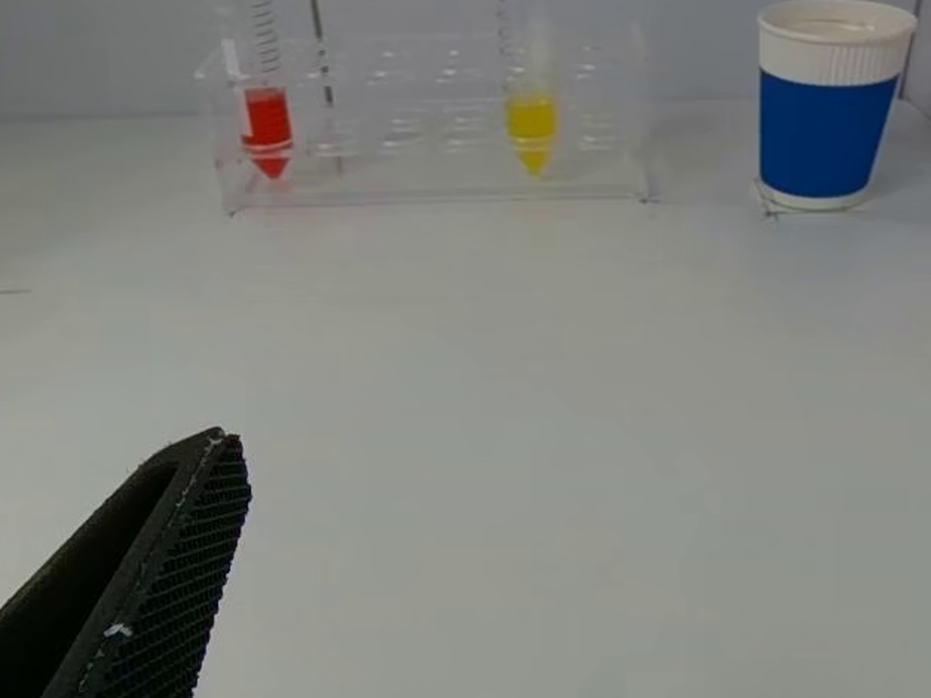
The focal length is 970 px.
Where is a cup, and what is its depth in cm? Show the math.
Location: (836, 42)
Edges: (760, 104), (891, 104)
Span in the image = 891 - 760 = 131 px
Physical span ≈ 6.4 cm
Depth = focal length * physical span / span in the image = 970 * 6.4 / 131 = 47.4 cm
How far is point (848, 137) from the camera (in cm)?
48.6
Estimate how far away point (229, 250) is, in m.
0.50
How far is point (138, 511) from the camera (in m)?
0.11
